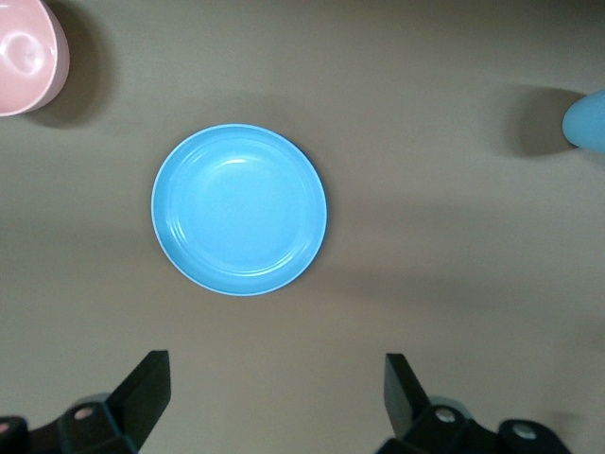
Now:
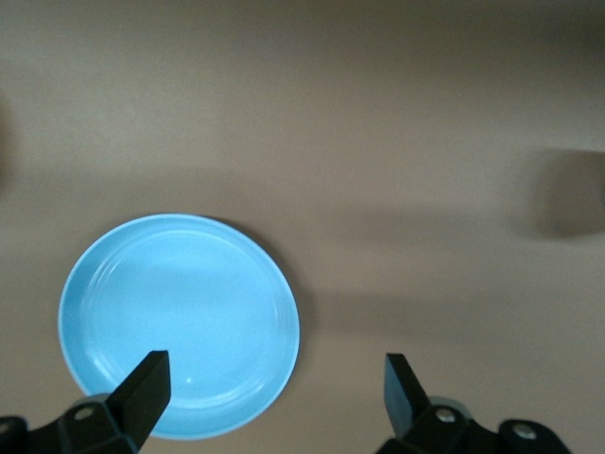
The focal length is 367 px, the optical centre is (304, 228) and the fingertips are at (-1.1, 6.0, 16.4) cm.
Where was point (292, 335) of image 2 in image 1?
[321, 220]
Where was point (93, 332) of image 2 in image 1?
[174, 211]
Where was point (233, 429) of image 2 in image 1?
[268, 292]
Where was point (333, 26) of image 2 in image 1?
out of view
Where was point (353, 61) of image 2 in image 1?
[373, 11]
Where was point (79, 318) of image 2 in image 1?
[166, 199]
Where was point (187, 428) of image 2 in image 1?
[234, 289]
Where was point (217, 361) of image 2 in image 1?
[261, 241]
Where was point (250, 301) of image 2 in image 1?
[289, 195]
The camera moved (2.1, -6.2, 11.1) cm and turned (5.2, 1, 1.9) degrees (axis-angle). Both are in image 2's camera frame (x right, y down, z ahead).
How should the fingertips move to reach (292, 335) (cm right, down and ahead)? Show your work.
Same point in image 1: (321, 220)
Lens distortion: small
Corrected for the turn = (321, 220) rotated by (-5.2, -1, -1.9) degrees = (315, 253)
Shift in y = 253 - 335 = -82 px
Pixels from centre = 253 - 228 = 25 px
Depth = (focal length × move down - pixels from centre × move ahead) / shift = (367 × (-6.2) - 25 × 11.1) / (-82) = (-2275.4 - 277.5) / (-82) = -2552.9 / (-82) = 31.1 cm
Right of the camera = (x - centre x) × depth / focal length = (292 - 304) × 31.1 / 367 = -1.0 cm
Down from the camera = (y - centre y) × depth / focal length = (335 - 228) × 31.1 / 367 = 9.1 cm
From the fingertips = (right, down, depth) - fingertips = (-1.0, 9.1, 31.1) - (-1.1, 6.0, 16.4) = (0.1, 3.1, 14.7) cm
Between the fingers? no
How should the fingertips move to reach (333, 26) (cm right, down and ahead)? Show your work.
Same point in image 1: out of view, so can't triangulate
Depth ≈ 29.0 cm
Right of the camera ≈ 2.3 cm
Down from the camera ≈ -16.2 cm
From the fingertips = (right, down, depth) - fingertips = (2.3, -16.2, 29.0) - (-1.1, 6.0, 16.4) = (3.4, -22.2, 12.6) cm
Between the fingers? no
